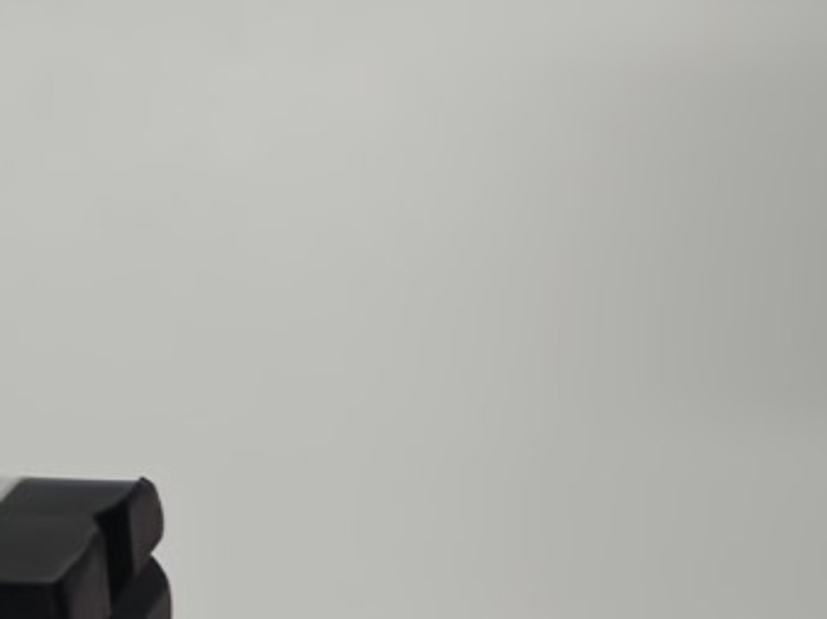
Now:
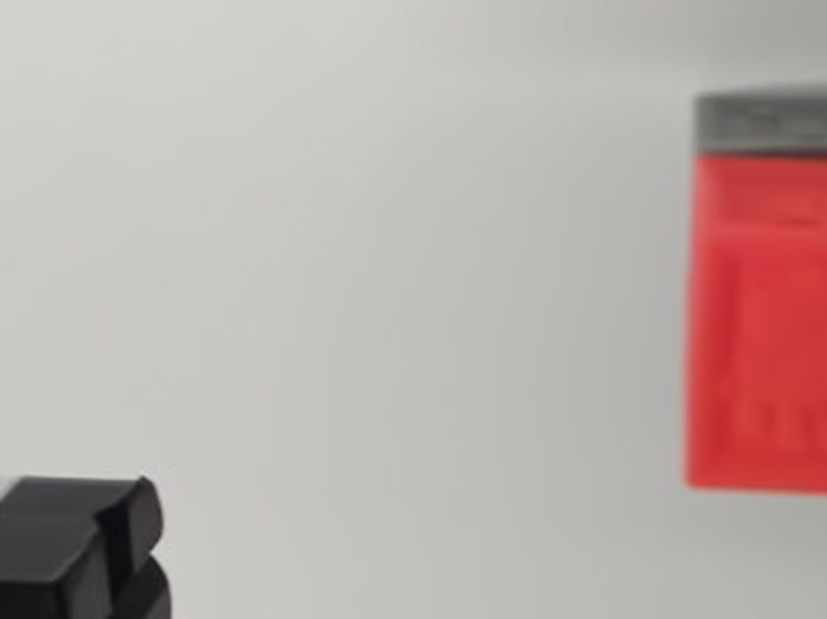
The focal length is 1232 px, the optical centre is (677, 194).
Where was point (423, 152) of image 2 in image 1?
[739, 408]
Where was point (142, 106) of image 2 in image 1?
[549, 373]
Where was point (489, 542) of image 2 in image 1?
out of view
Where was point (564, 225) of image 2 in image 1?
out of view
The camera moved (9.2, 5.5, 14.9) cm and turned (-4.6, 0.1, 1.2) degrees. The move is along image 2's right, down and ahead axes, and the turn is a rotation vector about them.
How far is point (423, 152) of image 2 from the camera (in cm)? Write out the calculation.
In image 1: (739, 408)
Lens distortion: small
With the camera's turn undone = (739, 408) rotated by (4.6, -0.1, -1.2) degrees = (740, 306)
Disparity in x = 740 - 423 = 317 px
Pixels from centre = 740 - 677 = 63 px
Depth = (focal length × move right - pixels from centre × move ahead) / disparity = (1232 × 9.2 - 63 × 14.9) / 317 = (11334.4 - 938.7) / 317 = 10395.7 / 317 = 32.8 cm
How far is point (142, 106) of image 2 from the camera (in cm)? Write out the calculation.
In image 1: (549, 373)
Lens distortion: small
With the camera's turn undone = (549, 373) rotated by (4.6, -0.1, -1.2) degrees = (551, 276)
Disparity in x = 551 - 142 = 409 px
Pixels from centre = 551 - 677 = -126 px
Depth = (focal length × move right - pixels from centre × move ahead) / disparity = (1232 × 9.2 - (-126) × 14.9) / 409 = (11334.4 - (-1877.4)) / 409 = 13211.8 / 409 = 32.3 cm
